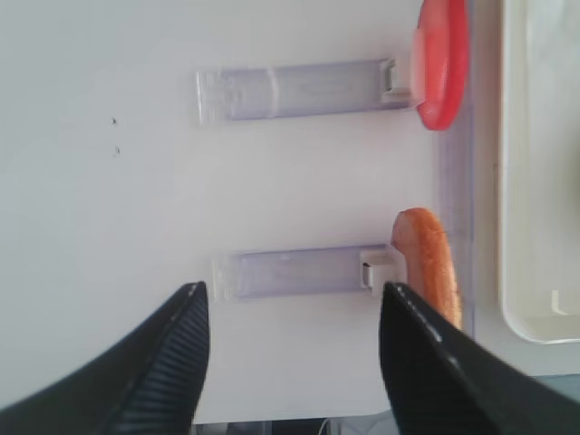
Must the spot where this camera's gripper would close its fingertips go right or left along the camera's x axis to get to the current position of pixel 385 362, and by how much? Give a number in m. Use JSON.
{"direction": "right", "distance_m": 0.022}

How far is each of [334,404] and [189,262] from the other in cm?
15.0

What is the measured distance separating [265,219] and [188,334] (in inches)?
8.68

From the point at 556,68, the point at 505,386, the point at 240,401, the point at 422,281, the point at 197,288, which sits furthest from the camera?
the point at 240,401

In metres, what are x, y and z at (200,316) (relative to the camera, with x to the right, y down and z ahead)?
(-0.022, 0.029, 0.108)

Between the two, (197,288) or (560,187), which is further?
(560,187)

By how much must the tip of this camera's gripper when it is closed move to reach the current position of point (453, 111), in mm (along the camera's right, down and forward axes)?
(86, -75, 119)

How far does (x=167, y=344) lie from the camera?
3.34 inches

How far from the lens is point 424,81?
0.252 metres

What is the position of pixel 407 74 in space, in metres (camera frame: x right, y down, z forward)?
(0.068, -0.072, 0.261)

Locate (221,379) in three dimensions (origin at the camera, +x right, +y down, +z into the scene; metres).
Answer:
(-0.051, 0.134, 0.330)

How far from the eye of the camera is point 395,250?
0.285m

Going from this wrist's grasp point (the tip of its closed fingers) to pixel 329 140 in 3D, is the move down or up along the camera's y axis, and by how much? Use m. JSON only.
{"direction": "up", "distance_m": 0.069}

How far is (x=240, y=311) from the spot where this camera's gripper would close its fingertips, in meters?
0.215

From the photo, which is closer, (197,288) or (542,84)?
(197,288)

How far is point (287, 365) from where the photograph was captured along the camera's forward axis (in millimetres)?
328

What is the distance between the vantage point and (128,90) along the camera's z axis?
0.310 metres

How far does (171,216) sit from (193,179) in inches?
1.21

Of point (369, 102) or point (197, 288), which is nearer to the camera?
point (197, 288)

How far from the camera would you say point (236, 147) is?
12.33 inches

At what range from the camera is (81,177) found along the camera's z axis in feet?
1.040

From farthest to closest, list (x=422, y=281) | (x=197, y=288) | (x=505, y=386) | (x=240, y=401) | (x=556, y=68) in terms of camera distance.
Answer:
(x=240, y=401), (x=556, y=68), (x=422, y=281), (x=197, y=288), (x=505, y=386)

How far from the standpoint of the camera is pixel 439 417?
0.078 m

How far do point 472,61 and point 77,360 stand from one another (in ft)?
1.156

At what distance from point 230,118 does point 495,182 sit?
0.189 metres

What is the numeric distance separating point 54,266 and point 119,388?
0.293 m

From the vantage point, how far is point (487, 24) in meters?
0.300
